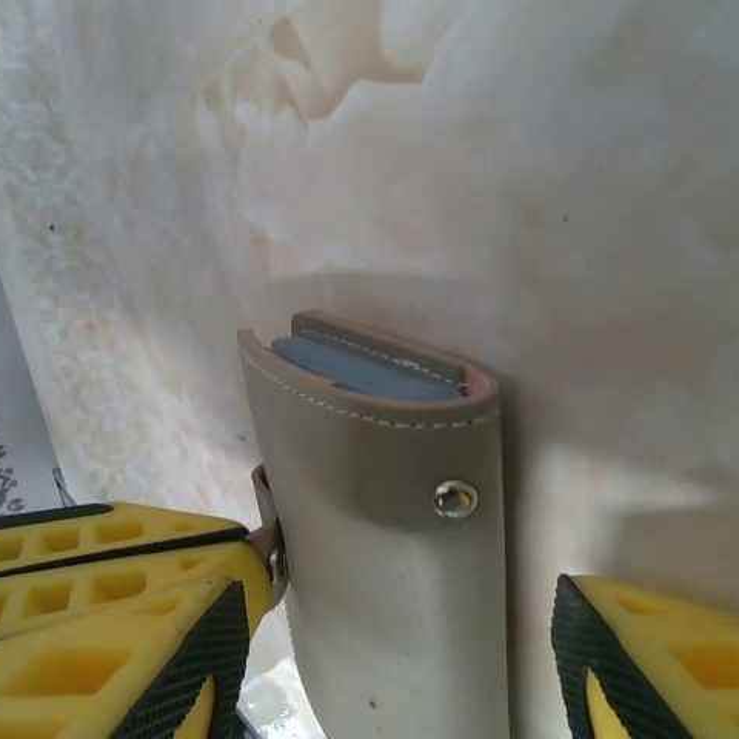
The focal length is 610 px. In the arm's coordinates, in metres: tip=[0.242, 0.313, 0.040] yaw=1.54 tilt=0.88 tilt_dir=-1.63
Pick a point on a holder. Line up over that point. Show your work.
Holder: at (382, 539)
Where the gripper would land: (446, 576)
Error right in the picture ≈ -0.009 m
Error up in the picture ≈ 0.005 m
Picture right, in the arm's axes = (cos(yaw), sin(yaw)) = (cos(1.54), sin(1.54)) = (0.031, 1.000)
Picture up, in the arm's axes = (-sin(yaw), cos(yaw)) = (-1.000, 0.031)
Move = error right × picture right + error up × picture up = -0.009 × (0.031, 1.000) + 0.005 × (-1.000, 0.031) = (-0.005, -0.009) m
Target = tip + move = (0.242, 0.313) + (-0.005, -0.009) = (0.237, 0.304) m
Distance to move = √((-0.005)² + (-0.009)²) = 0.010 m
Lined up to begin with (within 0.02 m)? 0.010 < 0.02, so yes
